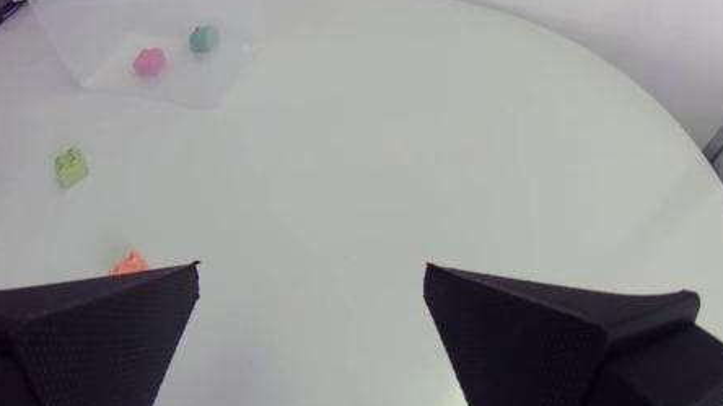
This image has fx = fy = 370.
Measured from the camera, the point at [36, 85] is 38cm away.
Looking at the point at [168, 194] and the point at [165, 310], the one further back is the point at [168, 194].
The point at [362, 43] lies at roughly 45cm from the camera.
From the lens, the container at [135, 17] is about 27cm away.
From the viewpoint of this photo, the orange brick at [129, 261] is 24cm away.
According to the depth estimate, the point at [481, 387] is 8cm from the camera.
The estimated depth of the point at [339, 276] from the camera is 28cm.
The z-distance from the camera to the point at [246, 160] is 33cm.
